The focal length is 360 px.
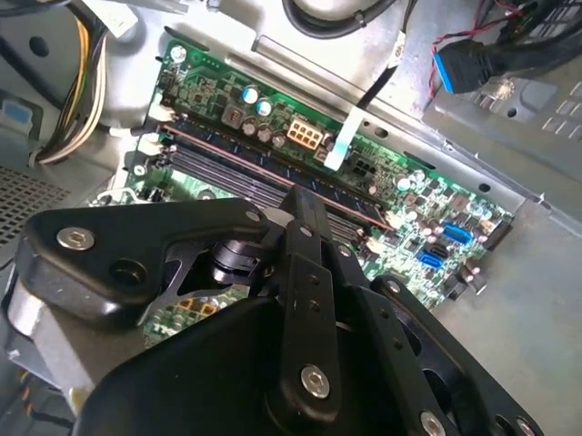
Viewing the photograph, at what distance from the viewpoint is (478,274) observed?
25.8 centimetres

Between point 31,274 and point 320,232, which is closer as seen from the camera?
point 31,274

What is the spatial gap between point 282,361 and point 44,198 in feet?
0.57

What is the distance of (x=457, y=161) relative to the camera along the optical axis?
0.778ft

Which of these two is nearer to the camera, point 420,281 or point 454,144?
point 454,144

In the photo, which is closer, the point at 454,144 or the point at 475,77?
the point at 475,77

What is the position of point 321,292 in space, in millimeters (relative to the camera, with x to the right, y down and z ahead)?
(8, 18, 89)

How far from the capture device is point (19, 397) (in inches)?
8.42

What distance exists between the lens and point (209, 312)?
10.50 inches

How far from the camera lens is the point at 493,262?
251 mm

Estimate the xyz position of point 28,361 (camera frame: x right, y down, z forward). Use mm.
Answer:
(-54, 30, 73)

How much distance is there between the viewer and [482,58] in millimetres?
153

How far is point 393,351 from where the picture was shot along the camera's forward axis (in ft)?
0.25

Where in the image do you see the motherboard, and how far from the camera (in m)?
(409, 195), 0.232 m

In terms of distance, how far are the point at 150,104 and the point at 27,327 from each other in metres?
0.15

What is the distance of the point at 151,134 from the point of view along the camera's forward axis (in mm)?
199

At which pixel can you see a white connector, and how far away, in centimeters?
[306,139], 20.8 centimeters

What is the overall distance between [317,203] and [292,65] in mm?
100
